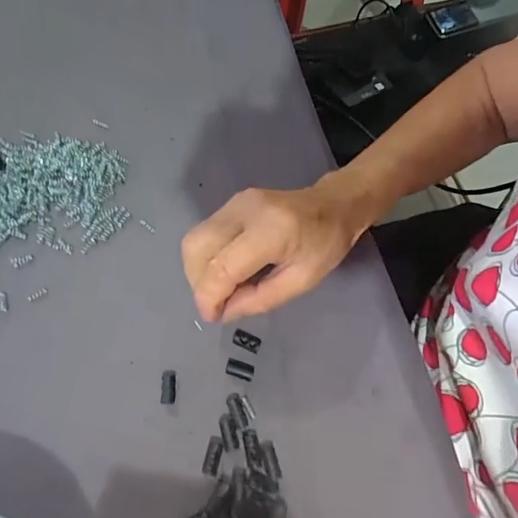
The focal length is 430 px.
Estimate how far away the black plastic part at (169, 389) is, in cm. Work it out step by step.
Endpoints: (169, 370), (167, 405)
True span ≈ 2.4 cm
Span in pixels = √((169 - 167)² + (405 - 370)²) = 35 px
Depth = focal length × true span / span in pixels = 430 × 2.4 / 35 = 29.5 cm
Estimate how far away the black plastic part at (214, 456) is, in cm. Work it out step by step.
Endpoints: (218, 436), (207, 475)
True span ≈ 2.5 cm
Span in pixels = √((218 - 207)² + (475 - 436)²) = 41 px
Depth = focal length × true span / span in pixels = 430 × 2.5 / 41 = 26.2 cm
